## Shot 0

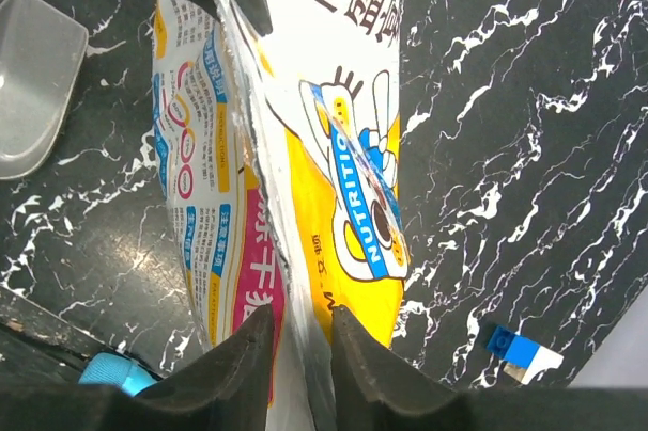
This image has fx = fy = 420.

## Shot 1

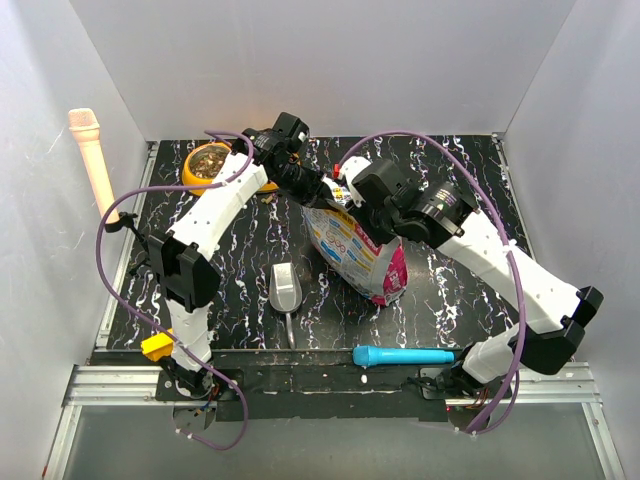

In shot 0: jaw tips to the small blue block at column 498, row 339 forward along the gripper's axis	6 in.
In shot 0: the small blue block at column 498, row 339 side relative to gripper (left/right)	Right.
